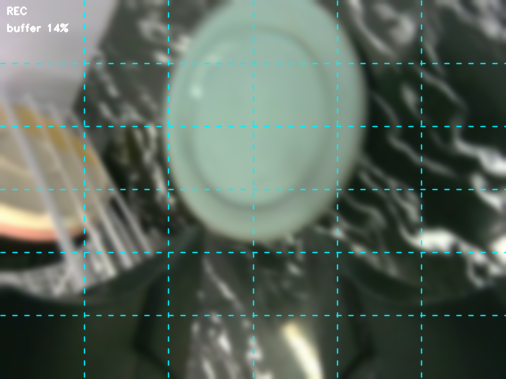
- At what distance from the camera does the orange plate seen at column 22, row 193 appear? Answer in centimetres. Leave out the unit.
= 31.3
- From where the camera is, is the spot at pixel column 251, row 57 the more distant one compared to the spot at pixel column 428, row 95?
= yes
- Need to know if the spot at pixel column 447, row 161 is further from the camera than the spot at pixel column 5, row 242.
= no
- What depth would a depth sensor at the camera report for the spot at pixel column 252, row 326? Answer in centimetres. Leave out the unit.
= 31.8
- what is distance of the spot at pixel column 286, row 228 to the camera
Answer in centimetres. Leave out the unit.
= 27.0
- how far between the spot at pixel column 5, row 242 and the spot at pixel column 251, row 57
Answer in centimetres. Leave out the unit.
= 32.1
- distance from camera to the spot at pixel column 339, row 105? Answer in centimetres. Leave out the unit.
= 24.2
